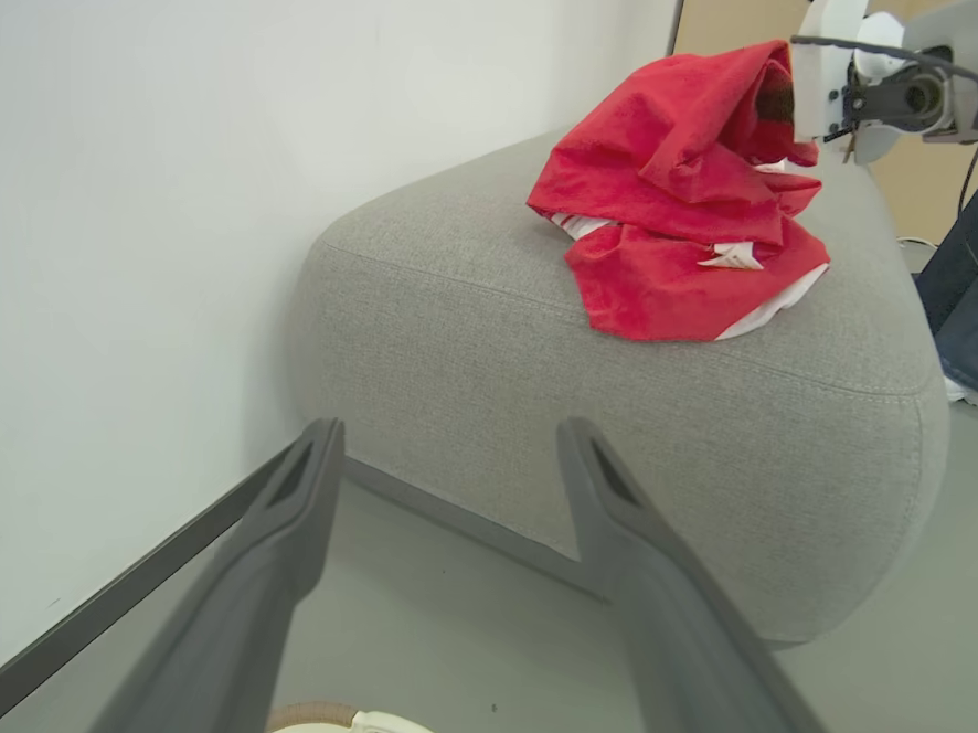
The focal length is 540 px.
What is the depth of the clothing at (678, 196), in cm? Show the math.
Actual span ≈ 18.4 cm
Edge pixels: (641, 68), (720, 339)
Apparent span = √((720 - 641)² + (339 - 68)²) = 282 px
Distance from the camera = focal length × actual span / apparent span = 540 × 18.4 / 282 = 35.2 cm
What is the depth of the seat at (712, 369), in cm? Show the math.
Actual span ≈ 50.6 cm
Edge pixels: (320, 237), (947, 449)
Apparent span = √((947 - 320)² + (449 - 237)²) = 662 px
Distance from the camera = focal length × actual span / apparent span = 540 × 50.6 / 662 = 41.3 cm
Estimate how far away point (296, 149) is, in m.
0.521
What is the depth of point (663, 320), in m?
0.350
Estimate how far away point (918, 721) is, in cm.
45.4
